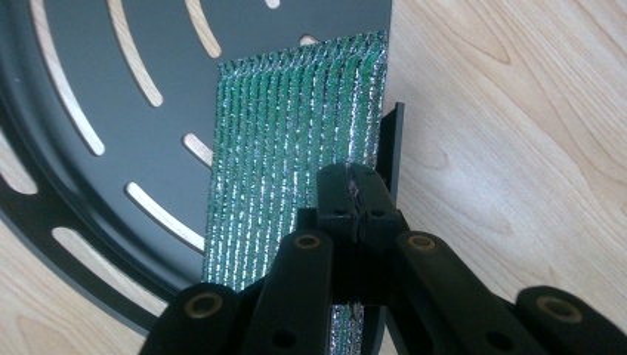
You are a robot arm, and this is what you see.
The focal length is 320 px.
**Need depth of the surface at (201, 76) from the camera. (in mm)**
~170 mm

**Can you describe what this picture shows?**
A black gripper is over a shiny green and silver striped piece that lies partly on a dark slotted tray, on a light wood-grain surface.

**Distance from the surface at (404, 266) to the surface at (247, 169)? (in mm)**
~97 mm

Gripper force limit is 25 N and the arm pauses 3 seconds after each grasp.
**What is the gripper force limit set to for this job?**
25 N

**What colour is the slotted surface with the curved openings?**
Dark grey or black

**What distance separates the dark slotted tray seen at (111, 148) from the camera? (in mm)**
~170 mm

